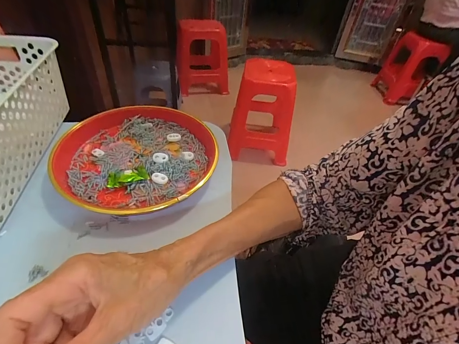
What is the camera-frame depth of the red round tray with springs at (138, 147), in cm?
37.6
